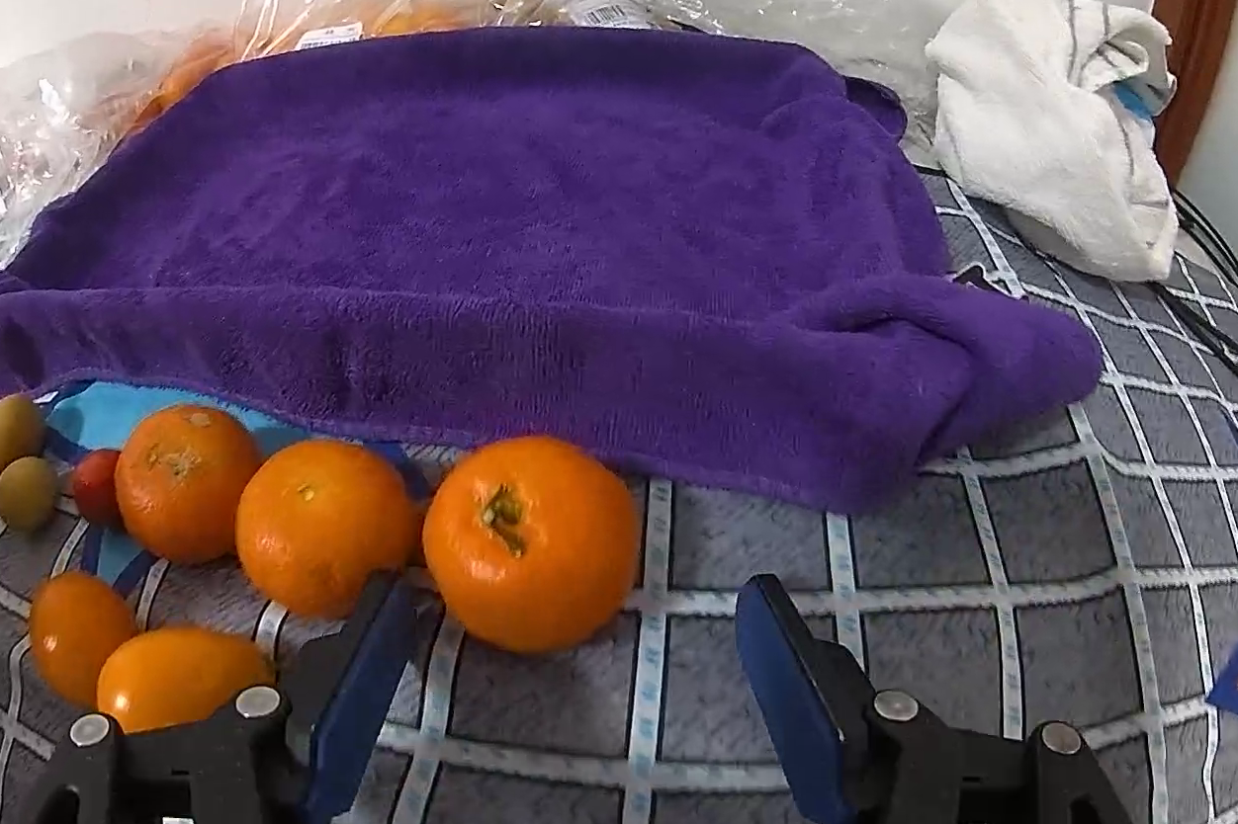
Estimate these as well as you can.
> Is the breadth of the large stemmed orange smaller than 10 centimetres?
yes
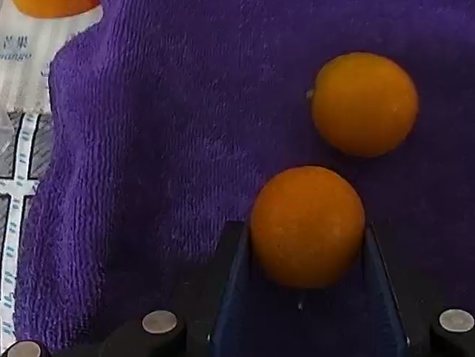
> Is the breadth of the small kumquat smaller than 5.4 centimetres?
yes
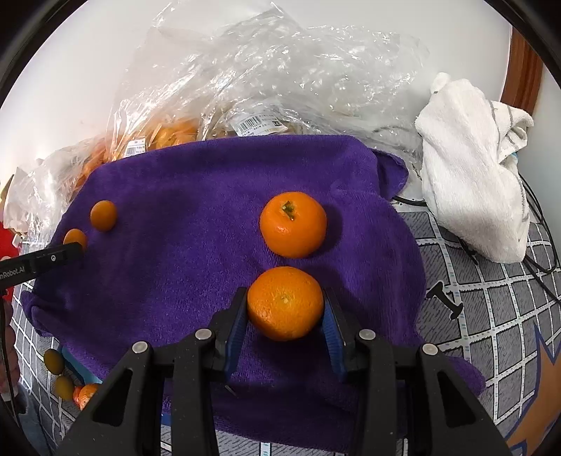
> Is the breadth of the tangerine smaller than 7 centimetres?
yes
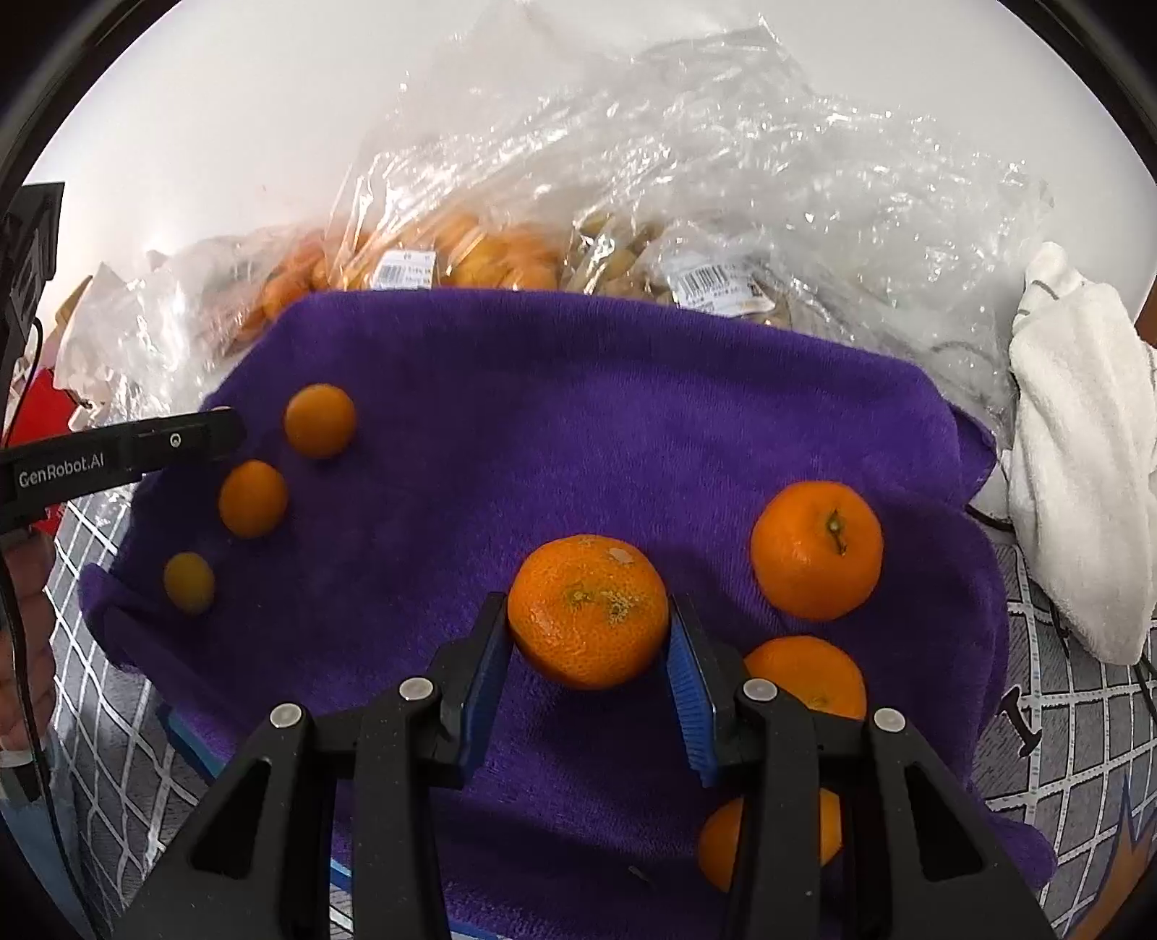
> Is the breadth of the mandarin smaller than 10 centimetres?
yes
